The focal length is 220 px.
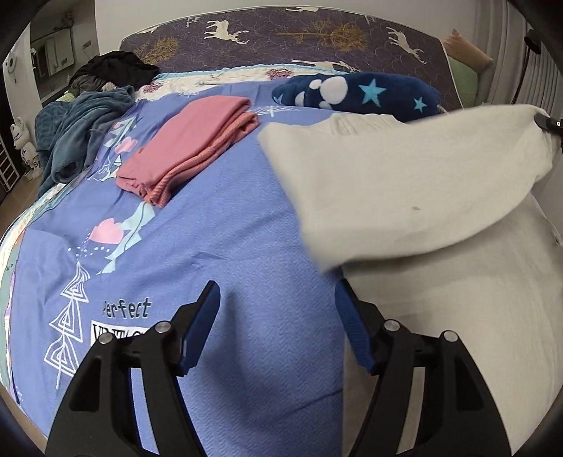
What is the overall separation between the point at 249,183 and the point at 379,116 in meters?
0.24

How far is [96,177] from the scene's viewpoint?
40.4 cm

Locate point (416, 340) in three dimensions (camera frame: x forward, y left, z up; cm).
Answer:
(6.1, -5.2, -4.2)

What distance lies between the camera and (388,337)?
0.06m

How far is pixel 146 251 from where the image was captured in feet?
0.56

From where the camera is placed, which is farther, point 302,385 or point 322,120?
point 322,120

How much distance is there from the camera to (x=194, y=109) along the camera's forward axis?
32.0 cm

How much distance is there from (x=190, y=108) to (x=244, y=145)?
0.644 ft

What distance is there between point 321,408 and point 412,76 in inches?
49.55

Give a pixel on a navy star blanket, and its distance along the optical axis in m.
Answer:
[355,93], 0.334 m

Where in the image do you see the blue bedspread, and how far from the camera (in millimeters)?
(218, 218), 171 millimeters

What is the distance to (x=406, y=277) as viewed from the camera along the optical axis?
116 millimetres

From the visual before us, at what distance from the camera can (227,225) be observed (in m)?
0.17

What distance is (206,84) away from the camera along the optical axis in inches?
23.93

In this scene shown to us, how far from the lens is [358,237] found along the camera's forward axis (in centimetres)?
12.5

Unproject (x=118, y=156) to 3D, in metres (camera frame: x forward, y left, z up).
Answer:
(0.439, 0.434, 0.195)

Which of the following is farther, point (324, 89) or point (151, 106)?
point (151, 106)

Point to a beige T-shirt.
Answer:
(405,183)

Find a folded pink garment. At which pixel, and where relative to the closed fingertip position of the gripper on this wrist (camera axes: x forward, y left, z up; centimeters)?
[190,141], offset (13.9, 12.5, 15.8)

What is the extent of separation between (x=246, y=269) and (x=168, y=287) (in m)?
0.07

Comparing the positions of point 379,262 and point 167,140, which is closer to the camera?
point 379,262
